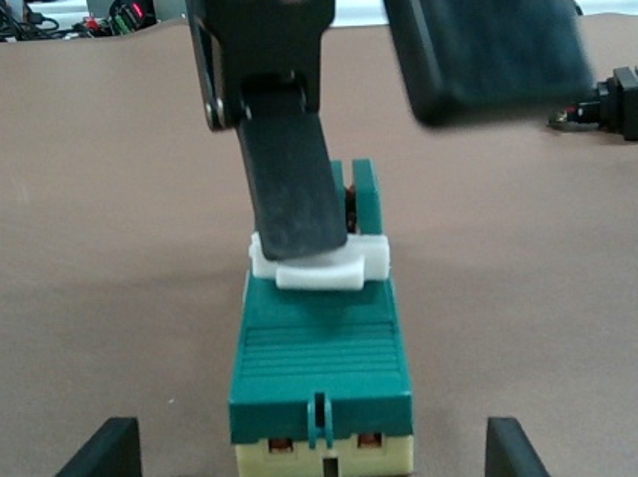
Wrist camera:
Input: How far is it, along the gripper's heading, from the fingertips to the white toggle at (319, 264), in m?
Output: 0.005 m
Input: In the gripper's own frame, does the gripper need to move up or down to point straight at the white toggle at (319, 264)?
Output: up
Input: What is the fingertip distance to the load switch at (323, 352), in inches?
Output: 1.3 in
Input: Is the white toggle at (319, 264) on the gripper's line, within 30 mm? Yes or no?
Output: no
